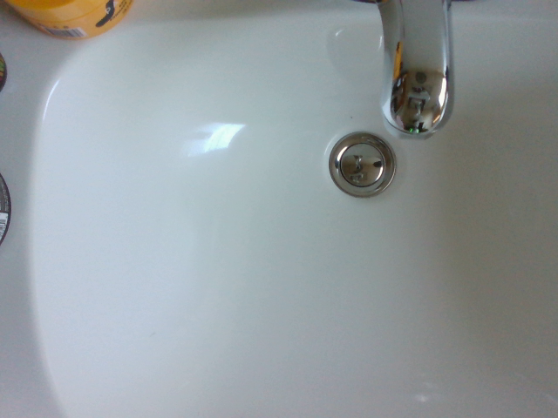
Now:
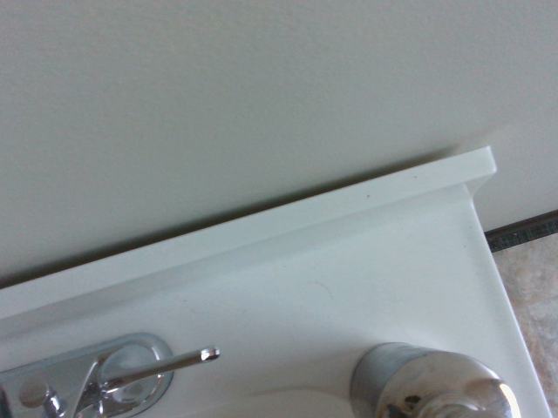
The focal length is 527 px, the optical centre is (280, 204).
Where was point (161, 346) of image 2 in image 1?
out of view
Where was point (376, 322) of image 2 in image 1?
out of view
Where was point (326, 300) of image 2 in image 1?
out of view
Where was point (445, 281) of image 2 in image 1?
out of view
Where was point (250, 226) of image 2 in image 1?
out of view
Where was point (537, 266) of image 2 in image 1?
out of view
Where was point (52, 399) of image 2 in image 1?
out of view
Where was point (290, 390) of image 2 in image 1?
out of view
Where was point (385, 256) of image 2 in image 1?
out of view
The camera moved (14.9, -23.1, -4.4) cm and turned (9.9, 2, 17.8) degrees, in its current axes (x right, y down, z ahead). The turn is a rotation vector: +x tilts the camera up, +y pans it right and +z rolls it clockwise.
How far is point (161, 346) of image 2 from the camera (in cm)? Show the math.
In image 1: out of view, so can't triangulate
Estimated depth ≈ 36.6 cm
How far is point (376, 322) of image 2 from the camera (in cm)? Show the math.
In image 1: out of view, so can't triangulate
Estimated depth ≈ 37.4 cm
